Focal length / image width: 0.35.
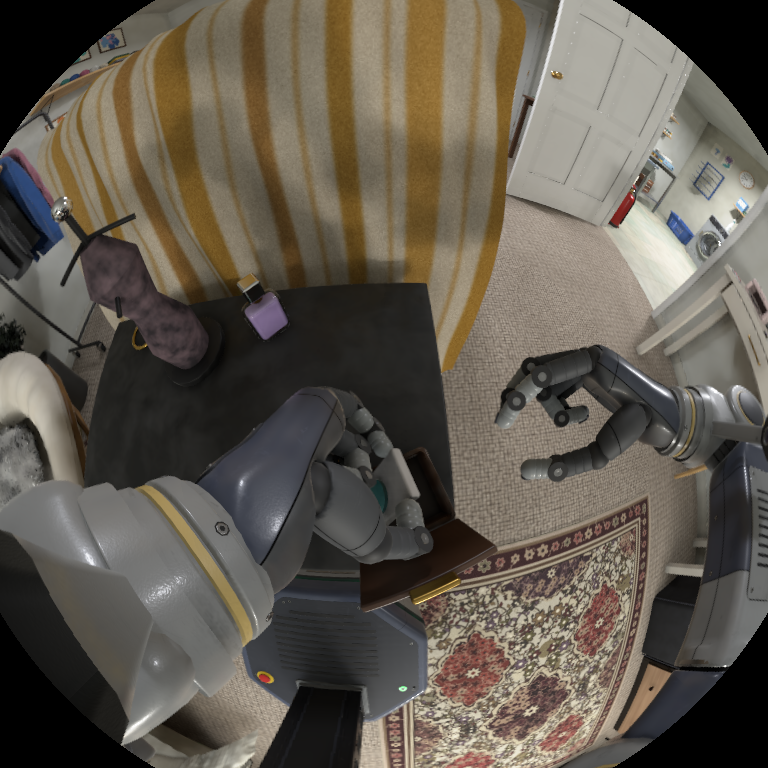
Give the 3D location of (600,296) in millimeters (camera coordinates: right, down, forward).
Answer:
(1257, -508, 1152)

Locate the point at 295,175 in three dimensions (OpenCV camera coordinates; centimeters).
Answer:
(-11.2, -26.4, 25.7)

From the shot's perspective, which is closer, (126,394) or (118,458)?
(118,458)

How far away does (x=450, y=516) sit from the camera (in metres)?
0.20

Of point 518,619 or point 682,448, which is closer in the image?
point 682,448

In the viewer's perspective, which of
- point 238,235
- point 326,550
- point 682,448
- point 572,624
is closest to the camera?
point 682,448

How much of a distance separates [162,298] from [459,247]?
0.38 meters

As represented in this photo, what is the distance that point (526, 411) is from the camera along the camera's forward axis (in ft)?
2.96

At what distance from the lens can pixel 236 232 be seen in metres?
0.30

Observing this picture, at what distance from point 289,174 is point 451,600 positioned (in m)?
1.10

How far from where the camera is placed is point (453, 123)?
20.1 centimetres

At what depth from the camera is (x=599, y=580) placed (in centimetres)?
63.3

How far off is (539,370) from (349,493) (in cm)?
15.0

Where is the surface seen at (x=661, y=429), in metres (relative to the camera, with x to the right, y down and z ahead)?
(0.202, 0.033, 0.119)

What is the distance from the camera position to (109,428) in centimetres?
25.2

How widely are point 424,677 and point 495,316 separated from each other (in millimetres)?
1276

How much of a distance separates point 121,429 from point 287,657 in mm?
647

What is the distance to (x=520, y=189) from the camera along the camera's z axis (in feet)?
4.61

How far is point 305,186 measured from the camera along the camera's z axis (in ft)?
0.89

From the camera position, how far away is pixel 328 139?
218mm

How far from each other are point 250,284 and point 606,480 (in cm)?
129.0

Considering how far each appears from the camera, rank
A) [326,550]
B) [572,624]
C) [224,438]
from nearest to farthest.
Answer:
[326,550]
[224,438]
[572,624]

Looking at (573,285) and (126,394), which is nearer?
(126,394)
